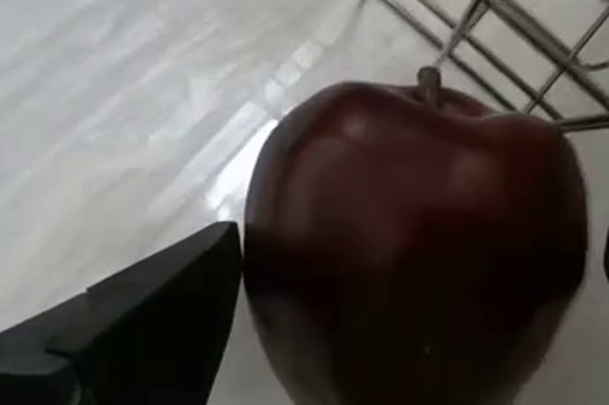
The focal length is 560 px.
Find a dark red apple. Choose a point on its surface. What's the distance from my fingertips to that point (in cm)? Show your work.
Where the fingertips would meet: pixel (424, 250), depth ≈ 11.0 cm
Dark red apple: pixel (414, 259), depth ≈ 9.1 cm
Forward = object depth − fingertip depth = 9.1 − 11.0 = -1.9 cm
Right of the fingertips ≈ -0.3 cm
Down from the fingertips ≈ -0.2 cm
Total distance = √(forward² + right² + down²) = √((-1.9)² + (-0.3)² + (-0.2)²) = 1.9 cm
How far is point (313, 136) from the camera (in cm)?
9.8
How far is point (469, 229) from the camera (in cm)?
9.1
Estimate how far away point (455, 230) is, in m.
0.091
